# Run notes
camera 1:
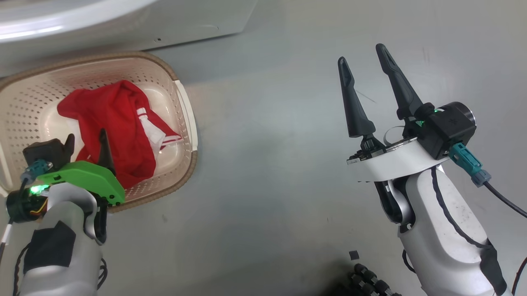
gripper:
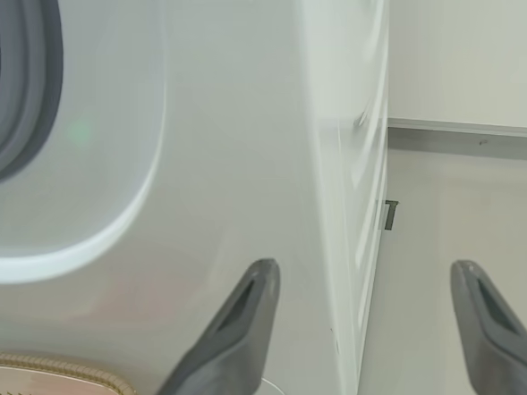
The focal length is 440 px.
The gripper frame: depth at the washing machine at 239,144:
23.5 centimetres
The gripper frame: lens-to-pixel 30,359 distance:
37.9 centimetres
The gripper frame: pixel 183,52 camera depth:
21.8 centimetres
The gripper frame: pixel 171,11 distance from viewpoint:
21.0 centimetres
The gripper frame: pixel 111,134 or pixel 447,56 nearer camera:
pixel 111,134
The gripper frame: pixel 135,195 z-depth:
28.7 centimetres
